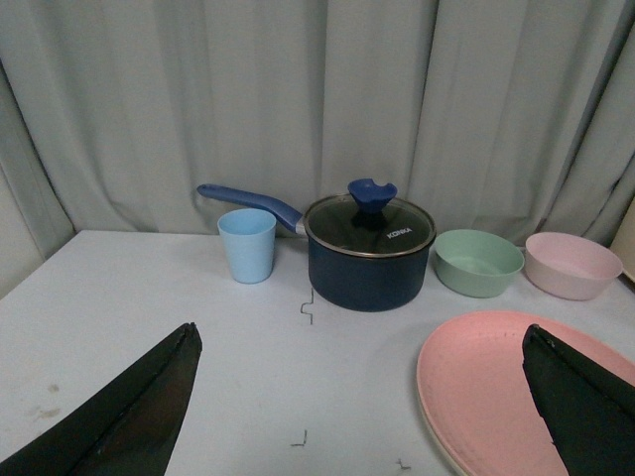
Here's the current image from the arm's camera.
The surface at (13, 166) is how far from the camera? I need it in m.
0.530 m
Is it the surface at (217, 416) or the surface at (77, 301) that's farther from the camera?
The surface at (77, 301)
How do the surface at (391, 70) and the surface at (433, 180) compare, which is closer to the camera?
The surface at (391, 70)
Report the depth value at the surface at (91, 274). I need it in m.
0.566 m
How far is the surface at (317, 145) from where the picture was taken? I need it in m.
0.553 m
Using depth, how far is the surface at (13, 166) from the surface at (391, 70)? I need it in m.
0.514 m
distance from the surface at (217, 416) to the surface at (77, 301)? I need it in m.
0.276 m
